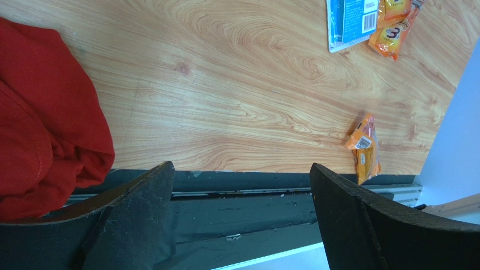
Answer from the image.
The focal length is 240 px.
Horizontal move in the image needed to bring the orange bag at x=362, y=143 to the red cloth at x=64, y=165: left.
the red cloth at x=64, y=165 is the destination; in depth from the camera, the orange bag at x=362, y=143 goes closer
